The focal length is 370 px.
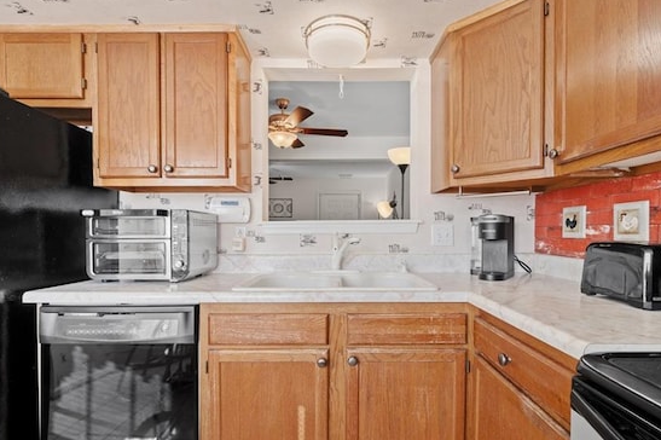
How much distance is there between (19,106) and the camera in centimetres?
144

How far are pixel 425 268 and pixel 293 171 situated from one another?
466 cm

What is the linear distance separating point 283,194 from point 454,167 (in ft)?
17.7

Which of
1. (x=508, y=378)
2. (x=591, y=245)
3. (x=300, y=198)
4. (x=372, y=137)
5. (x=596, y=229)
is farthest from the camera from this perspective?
(x=300, y=198)

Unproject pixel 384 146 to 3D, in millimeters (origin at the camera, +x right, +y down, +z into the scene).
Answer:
(748, -995, 5091)

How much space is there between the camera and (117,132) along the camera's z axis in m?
1.76

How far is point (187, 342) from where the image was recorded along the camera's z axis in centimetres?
137

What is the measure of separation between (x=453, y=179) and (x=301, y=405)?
119 centimetres

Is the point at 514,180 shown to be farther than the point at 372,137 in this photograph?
No

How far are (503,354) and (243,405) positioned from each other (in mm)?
942

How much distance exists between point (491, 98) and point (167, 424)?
1.84m

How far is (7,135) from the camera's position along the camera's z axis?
4.52ft

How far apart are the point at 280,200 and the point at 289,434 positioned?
5.73 metres

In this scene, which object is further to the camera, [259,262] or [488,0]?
[259,262]

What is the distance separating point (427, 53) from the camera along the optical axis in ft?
6.57

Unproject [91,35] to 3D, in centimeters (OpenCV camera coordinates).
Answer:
(-111, -85, 178)

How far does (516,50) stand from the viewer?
1.52 metres

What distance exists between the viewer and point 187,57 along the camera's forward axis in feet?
5.78

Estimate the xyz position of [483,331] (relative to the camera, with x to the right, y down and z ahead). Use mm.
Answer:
(537, 391, 1268)

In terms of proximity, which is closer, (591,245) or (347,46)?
(591,245)

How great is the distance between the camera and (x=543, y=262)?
1.88m

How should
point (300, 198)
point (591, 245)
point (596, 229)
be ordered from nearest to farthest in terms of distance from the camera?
point (591, 245)
point (596, 229)
point (300, 198)

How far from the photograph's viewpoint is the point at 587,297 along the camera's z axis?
4.04 feet
